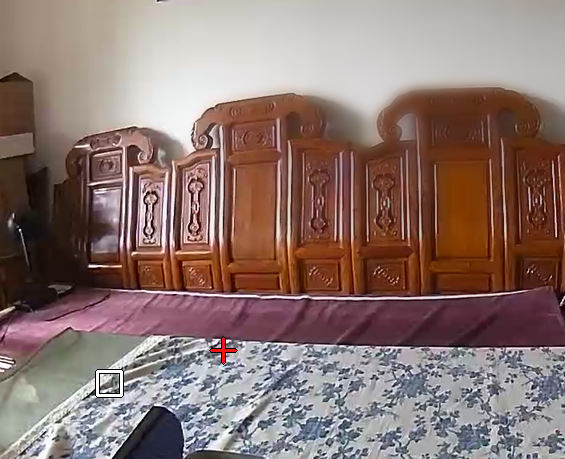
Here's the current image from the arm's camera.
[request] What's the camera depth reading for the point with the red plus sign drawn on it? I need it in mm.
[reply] 994 mm.
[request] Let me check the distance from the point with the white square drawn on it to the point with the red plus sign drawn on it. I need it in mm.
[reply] 247 mm.
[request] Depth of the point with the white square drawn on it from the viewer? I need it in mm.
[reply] 902 mm.
